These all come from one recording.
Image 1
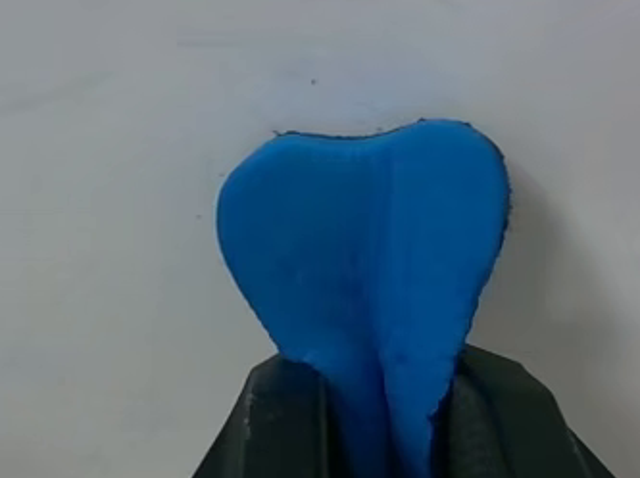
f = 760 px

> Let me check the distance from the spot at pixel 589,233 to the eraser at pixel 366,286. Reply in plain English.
Around 1.4 inches, point to point.
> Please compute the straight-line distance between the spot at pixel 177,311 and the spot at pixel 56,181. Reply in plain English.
About 0.9 inches.
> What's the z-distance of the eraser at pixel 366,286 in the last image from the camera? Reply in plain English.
Looks like 3.4 inches.
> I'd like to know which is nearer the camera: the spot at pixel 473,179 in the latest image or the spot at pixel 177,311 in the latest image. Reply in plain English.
The nearer one is the spot at pixel 473,179 in the latest image.
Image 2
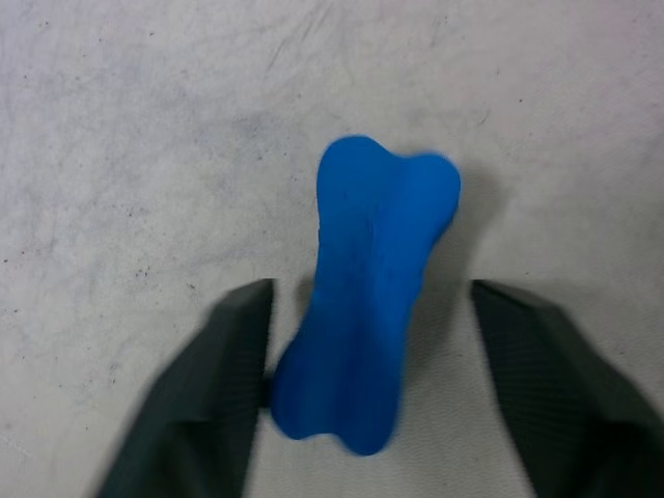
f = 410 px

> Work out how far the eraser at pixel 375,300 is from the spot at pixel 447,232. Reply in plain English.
I get 1.3 inches.
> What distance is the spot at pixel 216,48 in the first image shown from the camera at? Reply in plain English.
The depth is 3.7 inches.
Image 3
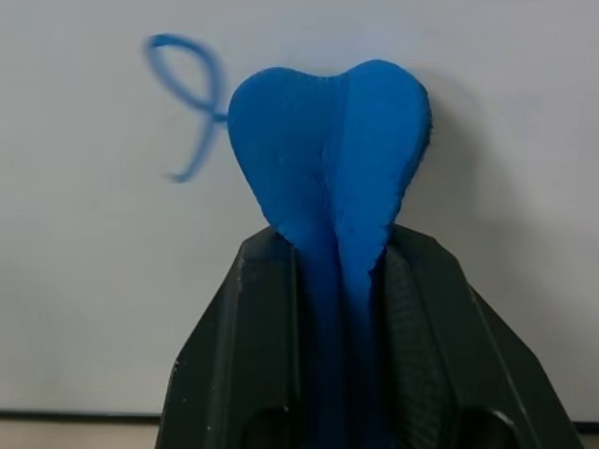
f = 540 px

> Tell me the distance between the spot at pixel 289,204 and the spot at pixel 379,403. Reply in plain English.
Close to 1.3 inches.
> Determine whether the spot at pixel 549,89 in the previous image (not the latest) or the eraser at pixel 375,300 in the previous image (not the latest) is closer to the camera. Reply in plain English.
The eraser at pixel 375,300 in the previous image (not the latest) sits closer.
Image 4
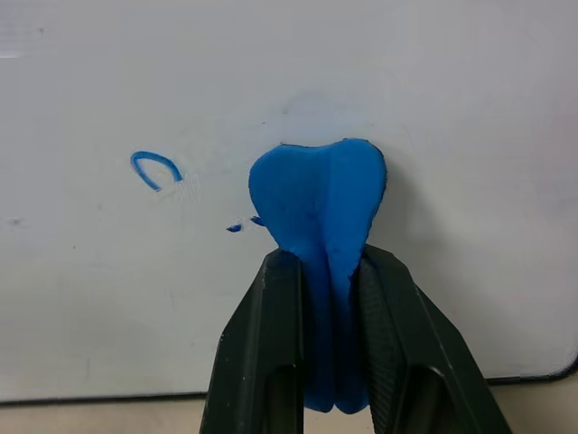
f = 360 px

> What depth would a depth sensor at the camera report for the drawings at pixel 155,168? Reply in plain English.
Around 4.2 inches.
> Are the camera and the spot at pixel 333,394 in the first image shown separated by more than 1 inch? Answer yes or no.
yes
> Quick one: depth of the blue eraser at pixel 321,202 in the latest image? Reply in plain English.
Around 3.5 inches.
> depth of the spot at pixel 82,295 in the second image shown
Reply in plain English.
Around 5.0 inches.
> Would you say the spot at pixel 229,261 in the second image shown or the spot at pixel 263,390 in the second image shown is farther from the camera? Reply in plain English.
The spot at pixel 229,261 in the second image shown, I'd say.
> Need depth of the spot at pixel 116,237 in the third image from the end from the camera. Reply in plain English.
5.1 inches or so.
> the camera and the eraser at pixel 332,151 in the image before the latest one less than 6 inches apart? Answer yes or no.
yes
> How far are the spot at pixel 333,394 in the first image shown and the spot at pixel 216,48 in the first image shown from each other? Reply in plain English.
Just about 1.7 inches.
